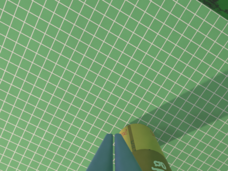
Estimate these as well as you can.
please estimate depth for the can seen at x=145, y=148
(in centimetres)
Its depth is about 18.6 cm.

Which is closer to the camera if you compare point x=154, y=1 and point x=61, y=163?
It's point x=154, y=1.

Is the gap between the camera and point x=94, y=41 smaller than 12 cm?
nope

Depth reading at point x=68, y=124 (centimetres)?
It's about 25.5 cm away.

